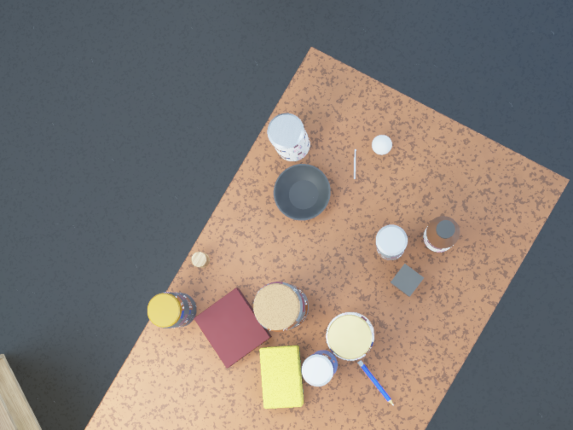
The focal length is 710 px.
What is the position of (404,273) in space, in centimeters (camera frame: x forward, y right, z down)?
(129.5, 21.4, 10.6)

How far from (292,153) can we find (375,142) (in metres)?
0.158

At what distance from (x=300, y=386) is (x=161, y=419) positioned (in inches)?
11.18

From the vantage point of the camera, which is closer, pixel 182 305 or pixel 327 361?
pixel 327 361

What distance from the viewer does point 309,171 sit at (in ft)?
4.479

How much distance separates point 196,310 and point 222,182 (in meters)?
1.051

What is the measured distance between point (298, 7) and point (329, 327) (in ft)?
4.856

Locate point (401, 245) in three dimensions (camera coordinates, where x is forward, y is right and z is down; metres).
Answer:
(1.212, 0.194, 0.051)

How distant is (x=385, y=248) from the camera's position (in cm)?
121.4

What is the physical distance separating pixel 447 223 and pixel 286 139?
1.039 ft

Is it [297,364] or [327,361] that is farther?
[297,364]

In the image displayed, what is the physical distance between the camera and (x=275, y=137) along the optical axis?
1.276m

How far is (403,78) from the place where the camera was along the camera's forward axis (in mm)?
2343

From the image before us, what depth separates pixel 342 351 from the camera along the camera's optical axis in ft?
4.067

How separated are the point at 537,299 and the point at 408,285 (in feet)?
3.517

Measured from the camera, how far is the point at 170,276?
2.363 meters

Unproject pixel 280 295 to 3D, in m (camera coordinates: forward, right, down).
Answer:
(1.229, -0.010, 0.139)

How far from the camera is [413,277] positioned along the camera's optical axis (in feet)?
4.239

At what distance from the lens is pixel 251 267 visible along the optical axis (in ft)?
4.515

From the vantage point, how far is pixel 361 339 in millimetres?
1238
